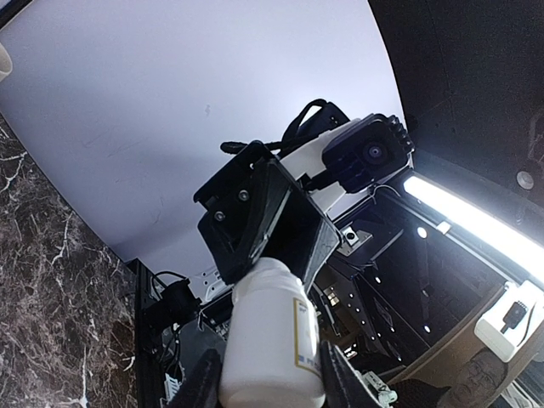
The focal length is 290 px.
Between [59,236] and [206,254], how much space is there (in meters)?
0.443

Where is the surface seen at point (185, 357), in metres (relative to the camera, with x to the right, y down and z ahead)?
(-0.196, 0.379, 0.643)

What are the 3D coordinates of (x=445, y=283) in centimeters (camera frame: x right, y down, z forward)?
(270.1, 116.4, 366.3)

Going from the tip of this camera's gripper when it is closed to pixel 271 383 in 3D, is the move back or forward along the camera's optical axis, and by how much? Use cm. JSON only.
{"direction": "back", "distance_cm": 2.4}

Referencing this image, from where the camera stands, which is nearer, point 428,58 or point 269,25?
point 269,25

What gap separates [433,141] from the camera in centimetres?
302.4

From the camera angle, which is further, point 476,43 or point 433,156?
point 433,156

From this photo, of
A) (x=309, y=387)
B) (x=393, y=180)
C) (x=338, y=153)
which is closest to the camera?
(x=309, y=387)

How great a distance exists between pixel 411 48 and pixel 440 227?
2858 mm

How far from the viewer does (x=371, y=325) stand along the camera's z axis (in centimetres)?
605.7

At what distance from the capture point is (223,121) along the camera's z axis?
0.687m

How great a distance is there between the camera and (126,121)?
0.609 meters

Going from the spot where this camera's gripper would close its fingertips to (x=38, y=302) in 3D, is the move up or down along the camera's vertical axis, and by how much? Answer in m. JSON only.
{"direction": "down", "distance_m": 0.090}

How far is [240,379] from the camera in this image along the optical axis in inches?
2.80

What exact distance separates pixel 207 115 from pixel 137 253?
428mm

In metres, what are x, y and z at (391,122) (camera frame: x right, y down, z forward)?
(0.074, -0.048, 0.155)

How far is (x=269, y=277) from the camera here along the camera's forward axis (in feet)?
0.376

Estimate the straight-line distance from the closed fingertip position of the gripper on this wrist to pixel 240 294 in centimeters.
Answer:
3.3

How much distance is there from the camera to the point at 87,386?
31.1 centimetres

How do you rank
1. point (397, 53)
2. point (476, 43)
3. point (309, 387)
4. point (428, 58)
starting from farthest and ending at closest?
point (397, 53) > point (428, 58) > point (476, 43) > point (309, 387)

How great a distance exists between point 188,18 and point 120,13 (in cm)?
15.9

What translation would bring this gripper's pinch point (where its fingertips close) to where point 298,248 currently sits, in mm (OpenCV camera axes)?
(19, -27, 87)

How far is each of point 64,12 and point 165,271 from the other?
750mm

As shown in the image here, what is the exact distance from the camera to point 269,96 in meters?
0.695

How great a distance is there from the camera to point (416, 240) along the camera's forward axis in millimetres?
3952

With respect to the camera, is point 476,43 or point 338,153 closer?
point 338,153

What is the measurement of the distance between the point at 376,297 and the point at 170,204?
20.553 ft
